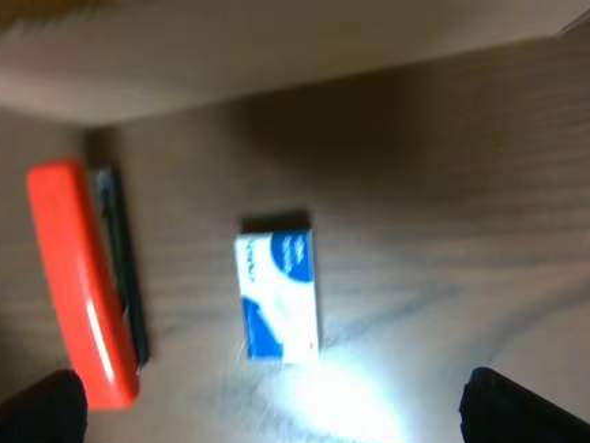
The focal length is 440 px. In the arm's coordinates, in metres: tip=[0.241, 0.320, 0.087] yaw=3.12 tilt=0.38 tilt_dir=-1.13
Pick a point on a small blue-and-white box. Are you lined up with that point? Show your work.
Small blue-and-white box: pixel (280, 293)
Spot straight below the gripper: (307, 312)
Gap right in the picture ~ -0.010 m
Gap up in the picture ~ 0.008 m
Picture right, in the arm's axes = (cos(yaw), sin(yaw)) = (cos(3.12), sin(3.12)) = (-1.000, 0.022)
Picture up, in the arm's axes = (-sin(yaw), cos(yaw)) = (-0.022, -1.000)
Move = gap right * picture right + gap up * picture up = -0.010 * (-1.000, 0.022) + 0.008 * (-0.022, -1.000) = (0.010, -0.008) m
New position = tip + move = (0.241, 0.320) + (0.010, -0.008) = (0.251, 0.312) m
Distance to move = sqrt(0.010**2 + (-0.008)**2) = 0.013 m
Lined up (within 0.02 m)? 0.013 < 0.02, so yes
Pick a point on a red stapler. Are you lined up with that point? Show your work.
Red stapler: pixel (82, 280)
Spot straight below the gripper: (307, 312)
Gap right in the picture ~ -0.082 m
Gap up in the picture ~ 0.014 m
Picture right, in the arm's axes = (cos(yaw), sin(yaw)) = (cos(3.12), sin(3.12)) = (-1.000, 0.022)
Picture up, in the arm's axes = (-sin(yaw), cos(yaw)) = (-0.022, -1.000)
Move = gap right * picture right + gap up * picture up = -0.082 * (-1.000, 0.022) + 0.014 * (-0.022, -1.000) = (0.082, -0.016) m
New position = tip + move = (0.241, 0.320) + (0.082, -0.016) = (0.323, 0.304) m
Distance to move = sqrt(0.082**2 + (-0.016)**2) = 0.084 m
Lined up (within 0.02 m)? 0.084 >= 0.02, so no
